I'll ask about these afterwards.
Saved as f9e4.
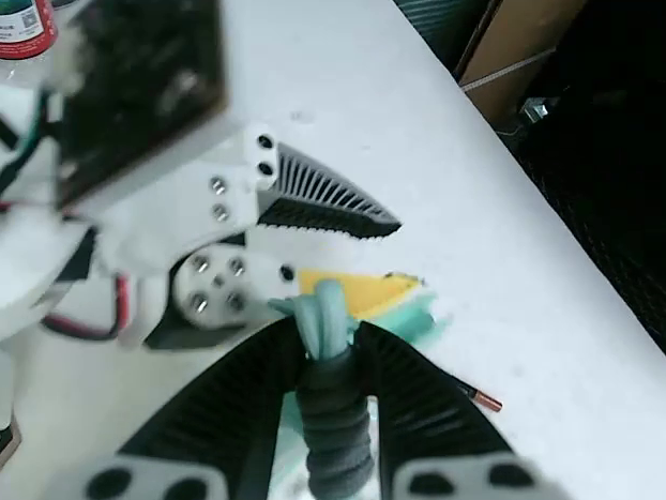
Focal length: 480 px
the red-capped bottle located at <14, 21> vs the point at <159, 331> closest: point at <159, 331>
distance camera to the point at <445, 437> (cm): 9
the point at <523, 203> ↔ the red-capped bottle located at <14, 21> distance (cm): 47
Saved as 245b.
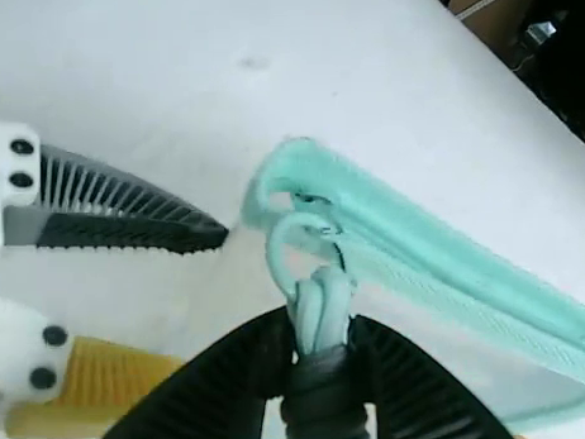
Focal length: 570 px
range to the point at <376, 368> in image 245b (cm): 11
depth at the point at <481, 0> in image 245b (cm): 125
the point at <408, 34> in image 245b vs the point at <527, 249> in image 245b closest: point at <527, 249> in image 245b
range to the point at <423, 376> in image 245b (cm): 11
